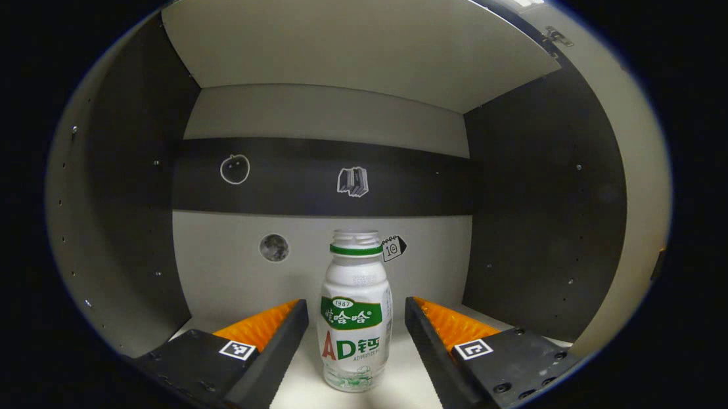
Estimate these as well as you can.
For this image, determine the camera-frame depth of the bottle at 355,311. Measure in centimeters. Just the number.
12.4
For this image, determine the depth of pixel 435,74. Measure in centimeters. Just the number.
24.0
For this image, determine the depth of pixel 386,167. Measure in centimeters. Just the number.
29.6
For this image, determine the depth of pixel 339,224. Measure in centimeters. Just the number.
27.8
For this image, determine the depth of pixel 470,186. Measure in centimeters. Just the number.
34.4
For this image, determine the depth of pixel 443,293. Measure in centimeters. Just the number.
33.0
